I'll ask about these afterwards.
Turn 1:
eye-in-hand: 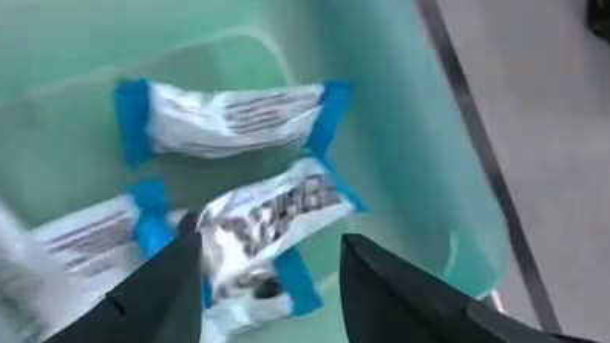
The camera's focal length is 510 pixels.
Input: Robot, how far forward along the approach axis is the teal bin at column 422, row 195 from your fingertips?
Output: 68 mm.
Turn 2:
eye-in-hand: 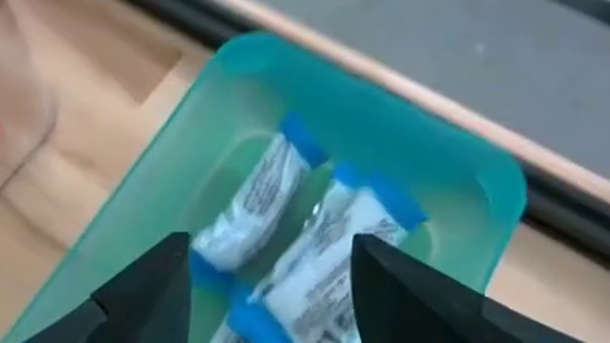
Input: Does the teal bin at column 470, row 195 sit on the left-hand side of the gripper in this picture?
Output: No.
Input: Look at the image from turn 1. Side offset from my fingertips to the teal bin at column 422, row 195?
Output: 55 mm right.
